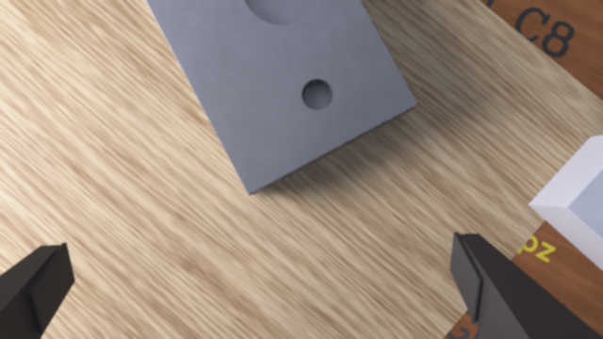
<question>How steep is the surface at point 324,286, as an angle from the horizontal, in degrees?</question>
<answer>0</answer>
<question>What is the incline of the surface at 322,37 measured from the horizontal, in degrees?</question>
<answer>0</answer>
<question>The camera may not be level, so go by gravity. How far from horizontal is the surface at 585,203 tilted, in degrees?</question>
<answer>0</answer>
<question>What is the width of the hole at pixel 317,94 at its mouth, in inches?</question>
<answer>0.7</answer>
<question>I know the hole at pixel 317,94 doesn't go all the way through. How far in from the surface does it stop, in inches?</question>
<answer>0.6</answer>
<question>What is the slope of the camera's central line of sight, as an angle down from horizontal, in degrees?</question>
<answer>87</answer>
